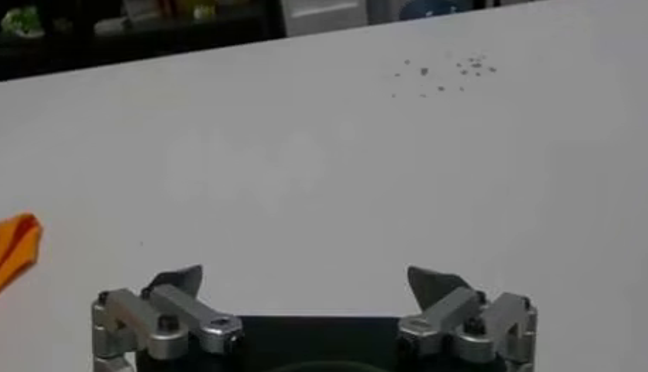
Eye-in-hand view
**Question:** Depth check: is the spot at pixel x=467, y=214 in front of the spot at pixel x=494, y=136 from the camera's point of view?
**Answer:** yes

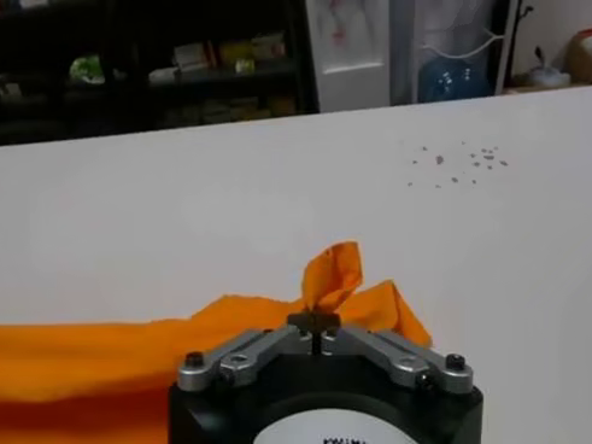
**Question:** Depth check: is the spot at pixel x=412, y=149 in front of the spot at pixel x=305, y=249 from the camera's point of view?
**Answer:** no

